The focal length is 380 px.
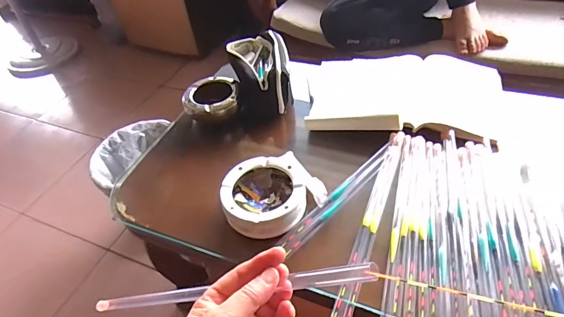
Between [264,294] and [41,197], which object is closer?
[264,294]

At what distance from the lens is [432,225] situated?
0.606 metres

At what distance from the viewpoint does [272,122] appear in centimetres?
87.3

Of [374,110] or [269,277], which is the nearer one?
[269,277]

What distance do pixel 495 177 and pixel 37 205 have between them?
4.846ft

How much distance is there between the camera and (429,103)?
2.781ft

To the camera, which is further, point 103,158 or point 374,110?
point 103,158

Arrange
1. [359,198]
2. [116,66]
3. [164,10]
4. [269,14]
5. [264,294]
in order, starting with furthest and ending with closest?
1. [116,66]
2. [164,10]
3. [269,14]
4. [359,198]
5. [264,294]

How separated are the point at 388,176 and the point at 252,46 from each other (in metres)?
0.464

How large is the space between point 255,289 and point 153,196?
50.1 cm

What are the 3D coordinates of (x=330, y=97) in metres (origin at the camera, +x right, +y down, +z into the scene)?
(0.113, -0.141, 0.886)

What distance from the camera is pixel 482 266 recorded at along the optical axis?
55.1 cm

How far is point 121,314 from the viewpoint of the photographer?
3.646 feet

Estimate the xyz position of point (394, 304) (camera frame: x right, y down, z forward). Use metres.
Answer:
(0.156, 0.203, 0.527)

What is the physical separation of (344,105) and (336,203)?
28.9 cm

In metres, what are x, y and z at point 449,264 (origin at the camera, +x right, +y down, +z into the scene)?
(0.245, 0.156, 0.556)

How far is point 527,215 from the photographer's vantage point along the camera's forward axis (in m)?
0.604

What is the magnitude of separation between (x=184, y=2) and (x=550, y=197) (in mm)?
1620

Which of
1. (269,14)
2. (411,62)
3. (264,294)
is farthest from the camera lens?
(269,14)

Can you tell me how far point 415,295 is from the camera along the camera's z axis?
0.530 metres

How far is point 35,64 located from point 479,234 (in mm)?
2349

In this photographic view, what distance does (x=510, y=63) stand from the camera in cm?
109.5

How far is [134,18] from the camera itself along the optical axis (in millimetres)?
1917
